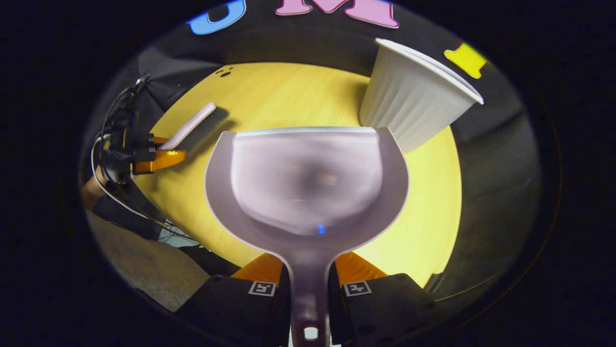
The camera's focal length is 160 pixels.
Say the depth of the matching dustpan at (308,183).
About 0.170 meters from the camera.
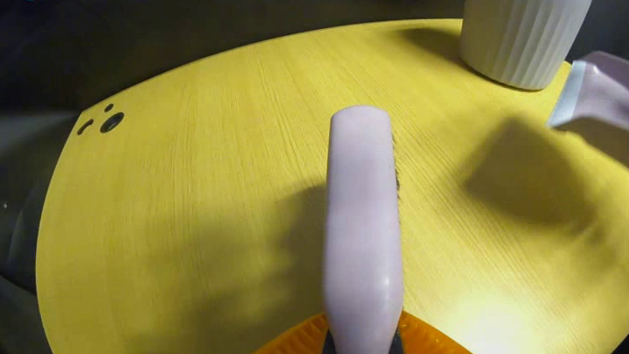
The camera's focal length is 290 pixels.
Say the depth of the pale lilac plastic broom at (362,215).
About 0.119 meters from the camera.
